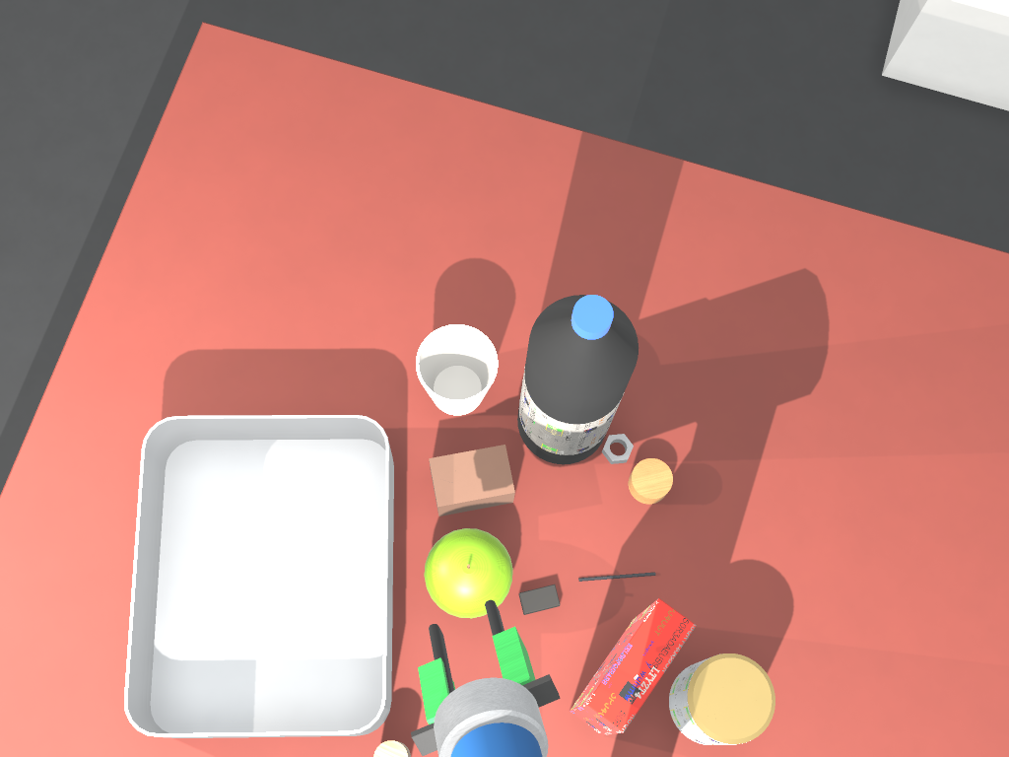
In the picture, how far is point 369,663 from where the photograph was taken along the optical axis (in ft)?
3.802

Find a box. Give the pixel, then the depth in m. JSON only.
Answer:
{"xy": [633, 668], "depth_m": 1.004}

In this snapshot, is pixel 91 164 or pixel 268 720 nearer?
pixel 268 720

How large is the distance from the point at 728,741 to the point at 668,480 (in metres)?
0.252

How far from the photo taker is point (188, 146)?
4.280 ft

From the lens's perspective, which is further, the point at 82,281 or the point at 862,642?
the point at 82,281

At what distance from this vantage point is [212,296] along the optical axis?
125.9 cm

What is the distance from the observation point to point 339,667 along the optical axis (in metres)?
1.157

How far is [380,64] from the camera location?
7.136ft

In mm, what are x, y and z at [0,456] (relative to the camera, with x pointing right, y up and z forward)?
(-781, -121, 1962)

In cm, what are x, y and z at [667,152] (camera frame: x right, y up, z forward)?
(27.6, 38.3, 214.3)

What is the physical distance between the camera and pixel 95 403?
4.017ft

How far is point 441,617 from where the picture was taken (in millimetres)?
1176

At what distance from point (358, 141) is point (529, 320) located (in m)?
0.263

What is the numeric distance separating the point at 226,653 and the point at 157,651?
6.3 centimetres

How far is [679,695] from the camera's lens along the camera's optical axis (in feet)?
3.606

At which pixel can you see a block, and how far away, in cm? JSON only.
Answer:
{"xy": [539, 599], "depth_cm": 116.9}

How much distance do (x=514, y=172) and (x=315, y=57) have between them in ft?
0.812

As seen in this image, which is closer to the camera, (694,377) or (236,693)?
(236,693)
